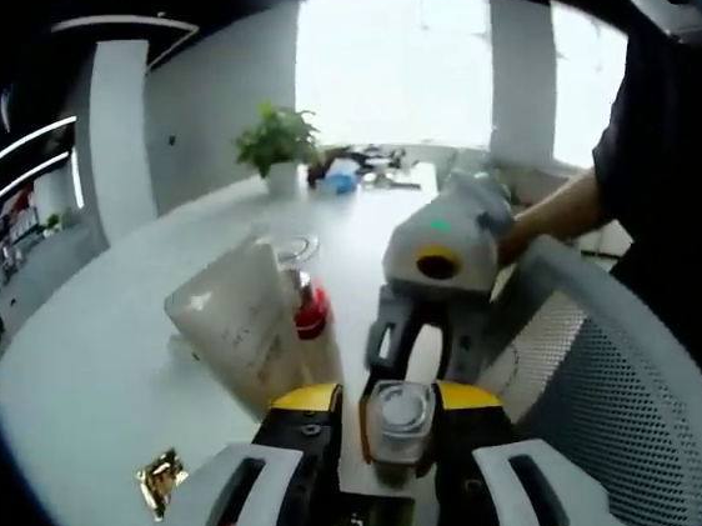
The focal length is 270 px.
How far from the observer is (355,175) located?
3.118 ft

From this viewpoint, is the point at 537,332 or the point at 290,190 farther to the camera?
the point at 290,190

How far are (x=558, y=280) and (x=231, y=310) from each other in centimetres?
21.9

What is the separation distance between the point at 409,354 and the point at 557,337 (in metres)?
0.118

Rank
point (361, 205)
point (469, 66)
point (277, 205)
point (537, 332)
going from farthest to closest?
point (469, 66)
point (277, 205)
point (361, 205)
point (537, 332)

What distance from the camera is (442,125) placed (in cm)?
191.1

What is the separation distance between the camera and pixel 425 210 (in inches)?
6.13

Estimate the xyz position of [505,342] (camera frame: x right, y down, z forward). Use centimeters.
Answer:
(13.8, 7.2, 20.2)

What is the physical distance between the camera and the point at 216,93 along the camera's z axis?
79.74 inches

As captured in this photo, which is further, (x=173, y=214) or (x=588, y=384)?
(x=173, y=214)

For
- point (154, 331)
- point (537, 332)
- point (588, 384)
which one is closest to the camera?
point (588, 384)

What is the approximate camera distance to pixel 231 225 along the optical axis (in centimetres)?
71.7

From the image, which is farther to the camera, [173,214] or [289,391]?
[173,214]

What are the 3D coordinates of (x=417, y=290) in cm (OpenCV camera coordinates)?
(4.6, 1.9, 17.8)

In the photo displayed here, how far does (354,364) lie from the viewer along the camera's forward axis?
266 millimetres

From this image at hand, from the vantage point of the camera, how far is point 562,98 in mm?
1419

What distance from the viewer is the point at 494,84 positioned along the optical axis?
5.208 ft

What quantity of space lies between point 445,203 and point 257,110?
261.2 cm

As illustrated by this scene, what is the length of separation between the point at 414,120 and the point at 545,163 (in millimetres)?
1228

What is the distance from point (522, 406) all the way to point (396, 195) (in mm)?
807

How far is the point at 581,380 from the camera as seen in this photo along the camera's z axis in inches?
4.48

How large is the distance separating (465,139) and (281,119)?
1664 millimetres

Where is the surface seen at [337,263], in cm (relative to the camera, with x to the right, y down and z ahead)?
(-2.3, 0.0, 46.9)
